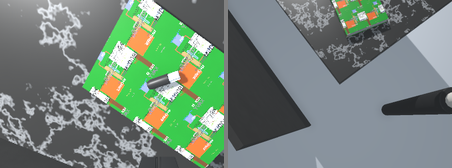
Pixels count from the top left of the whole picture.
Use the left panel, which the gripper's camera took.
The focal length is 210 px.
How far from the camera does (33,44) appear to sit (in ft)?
1.25

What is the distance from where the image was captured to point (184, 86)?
0.919ft

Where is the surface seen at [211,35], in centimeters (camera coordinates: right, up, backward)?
(14.2, 6.8, -27.7)

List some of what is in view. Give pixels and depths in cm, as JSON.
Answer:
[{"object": "plug", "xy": [163, 80], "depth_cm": 27.5}, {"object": "book", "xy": [183, 103], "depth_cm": 28.5}]

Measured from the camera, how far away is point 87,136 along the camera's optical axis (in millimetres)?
389

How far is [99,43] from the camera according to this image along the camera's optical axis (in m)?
0.34

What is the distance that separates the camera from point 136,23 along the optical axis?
286 millimetres

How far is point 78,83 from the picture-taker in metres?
0.37

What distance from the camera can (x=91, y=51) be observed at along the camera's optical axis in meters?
0.35

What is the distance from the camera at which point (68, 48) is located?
36.1 centimetres

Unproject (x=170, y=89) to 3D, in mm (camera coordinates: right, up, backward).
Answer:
(85, -9, -289)
